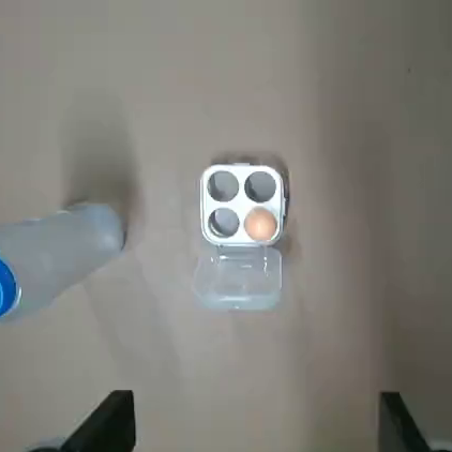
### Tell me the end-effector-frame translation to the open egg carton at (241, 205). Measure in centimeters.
4.9 cm left, 7.6 cm up, 38.9 cm forward.

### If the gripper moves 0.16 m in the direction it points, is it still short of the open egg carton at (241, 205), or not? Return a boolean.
True

